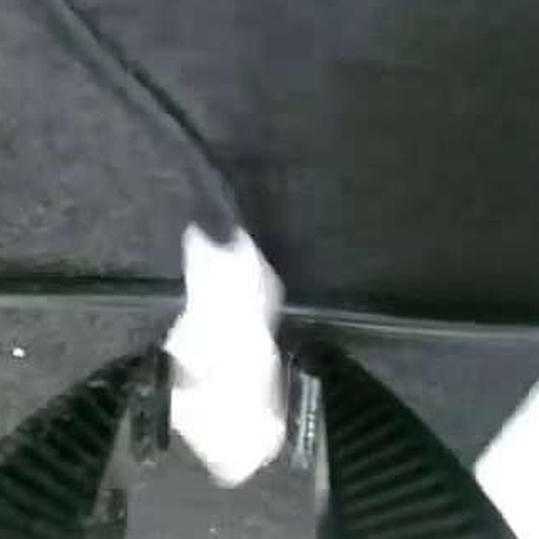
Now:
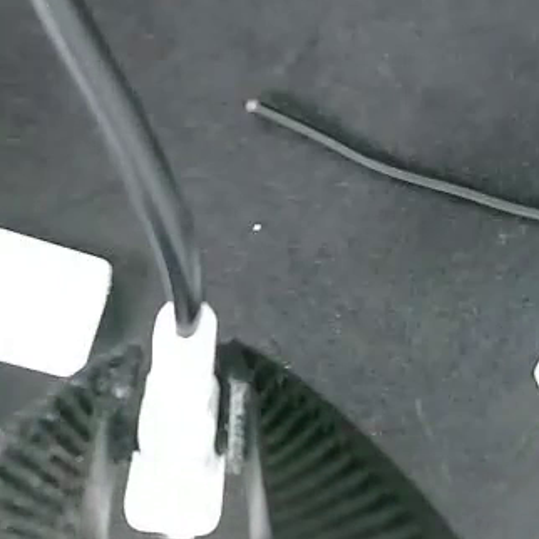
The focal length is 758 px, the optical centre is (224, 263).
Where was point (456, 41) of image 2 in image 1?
[262, 96]
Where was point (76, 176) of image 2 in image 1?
out of view
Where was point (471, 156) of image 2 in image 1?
[333, 253]
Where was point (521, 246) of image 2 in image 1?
[440, 348]
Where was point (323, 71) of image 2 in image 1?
[42, 165]
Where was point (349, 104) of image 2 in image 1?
[105, 205]
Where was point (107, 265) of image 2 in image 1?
out of view
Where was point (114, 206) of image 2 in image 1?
out of view
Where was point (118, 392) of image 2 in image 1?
on the gripper
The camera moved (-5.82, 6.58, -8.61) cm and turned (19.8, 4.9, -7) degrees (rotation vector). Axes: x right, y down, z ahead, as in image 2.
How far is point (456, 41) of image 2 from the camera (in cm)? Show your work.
Match in image 1: (262, 96)
Lens distortion: small
Without the rotation = (262, 96) rotated by (-19.8, -4.9, 7) degrees = (200, 362)
Disparity in y = 362 - 41 = 321 px
Pixels from centre = 362 - 263 = 99 px
Depth = (focal length * move down - pixels from centre * move ahead) / disparity = (758 * 6.58 - 99 * (-8.61)) / 321 = (4987.64 - (-852.39)) / 321 = 5840.03 / 321 = 18.2 cm
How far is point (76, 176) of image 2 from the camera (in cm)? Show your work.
Match in image 1: out of view, so can't triangulate
Depth: about 20.1 cm
